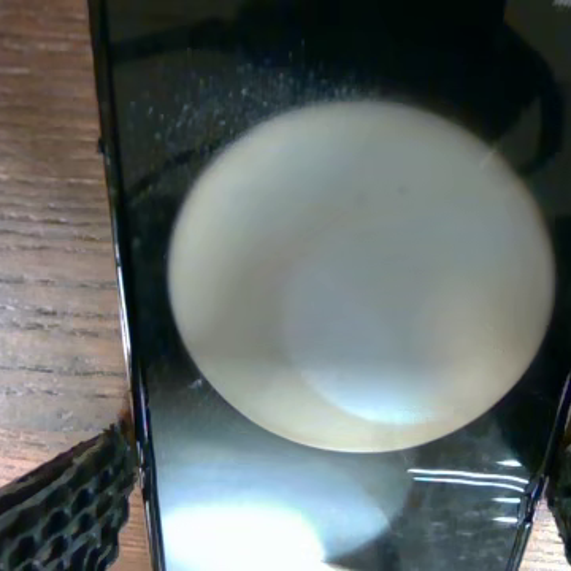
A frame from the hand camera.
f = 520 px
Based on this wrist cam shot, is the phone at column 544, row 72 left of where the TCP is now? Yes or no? No
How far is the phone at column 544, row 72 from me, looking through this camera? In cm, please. 6.7 centimetres
